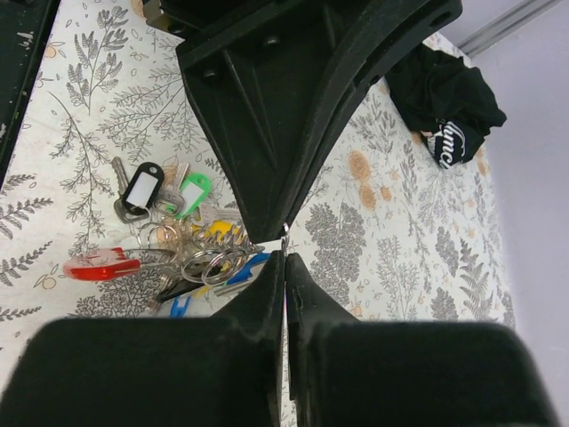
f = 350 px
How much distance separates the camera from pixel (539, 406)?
approximately 29 millimetres
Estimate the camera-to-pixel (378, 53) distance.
approximately 127 millimetres
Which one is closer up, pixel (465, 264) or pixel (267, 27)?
pixel (267, 27)
